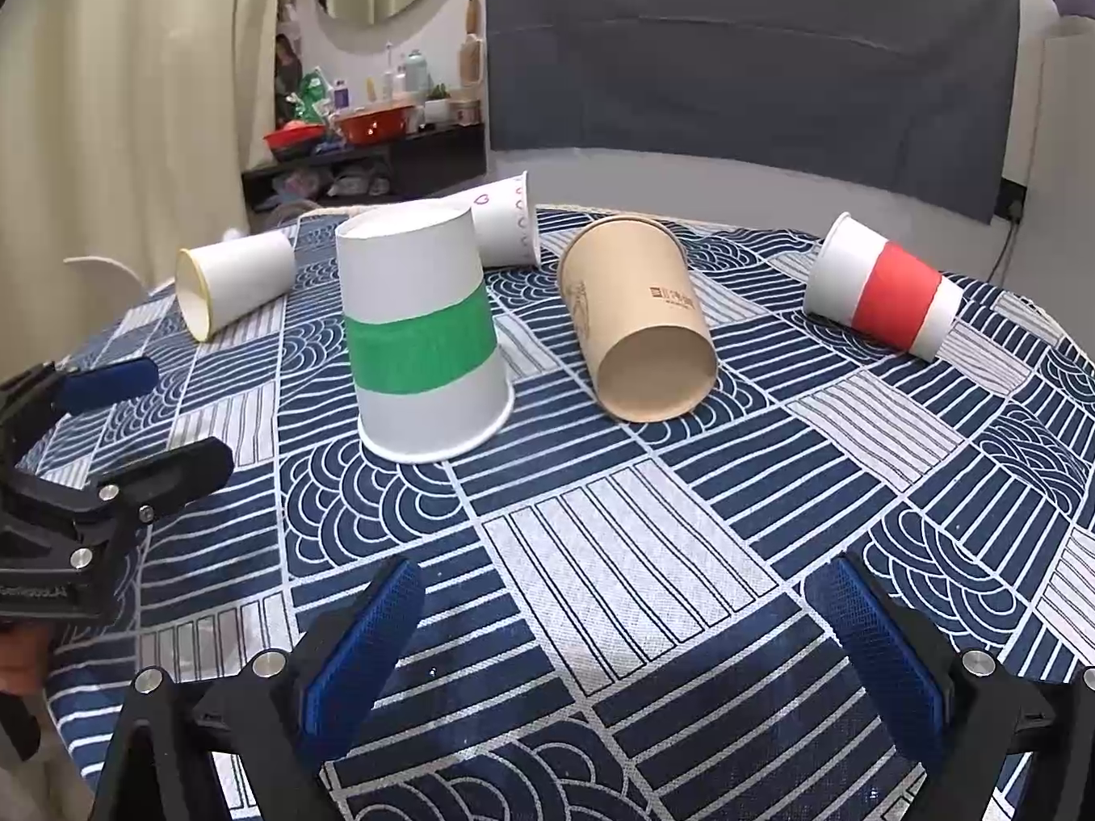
Prompt: Quick check: the brown cup located at (x=643, y=320) wider than 0.027 m? Yes or no?
Response: yes

Prompt: Is the round table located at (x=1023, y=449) nearer to the camera than the red-banded cup located at (x=886, y=287), or the other way round?
Response: the round table

